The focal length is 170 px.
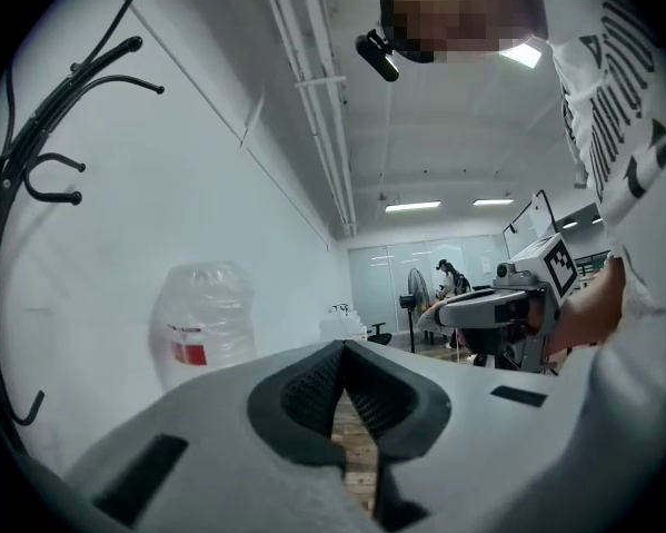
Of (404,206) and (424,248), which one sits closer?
(404,206)

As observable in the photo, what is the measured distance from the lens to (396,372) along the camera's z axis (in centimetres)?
6.6

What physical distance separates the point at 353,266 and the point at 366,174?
6.689 ft

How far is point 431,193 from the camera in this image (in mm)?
3292

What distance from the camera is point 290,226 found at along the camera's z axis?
1529 millimetres

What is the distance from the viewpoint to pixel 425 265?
11.659ft

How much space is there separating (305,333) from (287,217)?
110.2cm

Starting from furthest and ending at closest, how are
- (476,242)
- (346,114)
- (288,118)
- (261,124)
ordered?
(476,242)
(346,114)
(288,118)
(261,124)

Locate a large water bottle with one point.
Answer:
(205, 321)

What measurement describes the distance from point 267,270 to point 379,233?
325.9 centimetres

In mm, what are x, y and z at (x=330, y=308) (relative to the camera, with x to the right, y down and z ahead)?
(-37, 662, 2583)

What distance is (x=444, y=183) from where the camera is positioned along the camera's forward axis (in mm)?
2928

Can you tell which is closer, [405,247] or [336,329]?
[336,329]

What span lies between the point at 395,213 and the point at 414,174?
1.028m

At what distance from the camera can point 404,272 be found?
11.890 feet

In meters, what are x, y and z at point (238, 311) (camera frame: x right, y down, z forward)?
(-0.270, 0.128, 0.442)

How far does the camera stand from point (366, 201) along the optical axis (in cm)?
370.8

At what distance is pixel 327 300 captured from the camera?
249.1 centimetres
